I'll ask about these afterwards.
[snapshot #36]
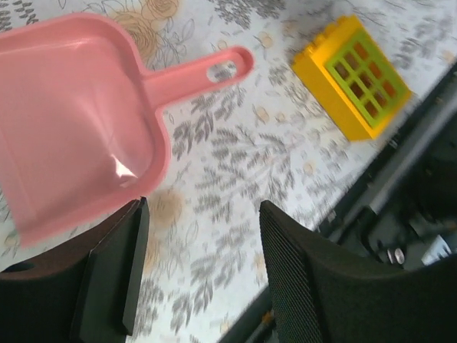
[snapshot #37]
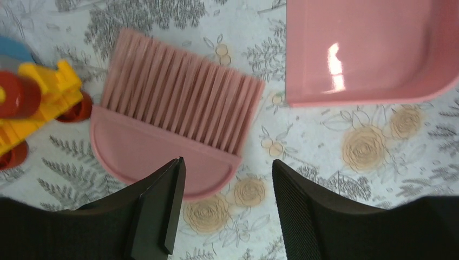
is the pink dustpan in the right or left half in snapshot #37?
Right
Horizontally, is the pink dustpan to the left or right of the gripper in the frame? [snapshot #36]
Left
